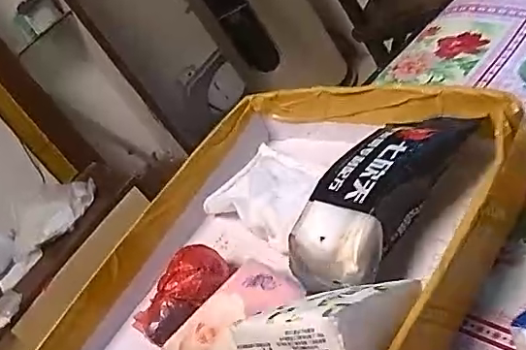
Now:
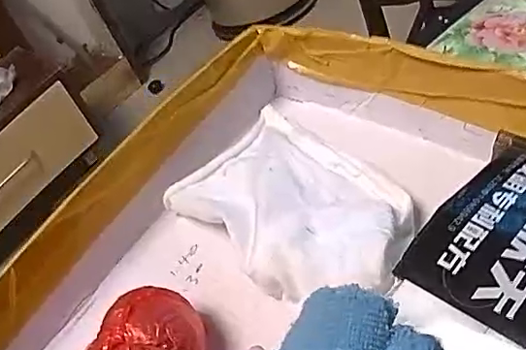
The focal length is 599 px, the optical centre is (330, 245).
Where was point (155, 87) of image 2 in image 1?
hidden
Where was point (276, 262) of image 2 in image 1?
[260, 217]
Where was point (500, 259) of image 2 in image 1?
[358, 178]
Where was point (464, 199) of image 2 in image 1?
[345, 157]
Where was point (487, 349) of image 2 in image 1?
[353, 221]
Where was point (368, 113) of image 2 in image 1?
[319, 135]
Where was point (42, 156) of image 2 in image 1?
hidden
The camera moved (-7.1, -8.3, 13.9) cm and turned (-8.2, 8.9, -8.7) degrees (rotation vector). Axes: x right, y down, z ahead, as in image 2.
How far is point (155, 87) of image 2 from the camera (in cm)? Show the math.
In image 1: hidden, so can't triangulate
Estimated depth: about 190.7 cm
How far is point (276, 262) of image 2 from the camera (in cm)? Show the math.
In image 1: (260, 217)
Lens distortion: small
With the camera's turn undone = (260, 217) rotated by (8.2, -8.9, 8.7) degrees = (173, 110)
Disparity in y = 110 - 262 = -152 px
Pixels from centre = 110 - 245 = -135 px
Depth = (focal length * move down - pixels from centre * move ahead) / disparity = (599 * (-8.3) - (-135) * 13.9) / (-152) = (-4971.7 - (-1876.5)) / (-152) = -3095.2 / (-152) = 20.4 cm
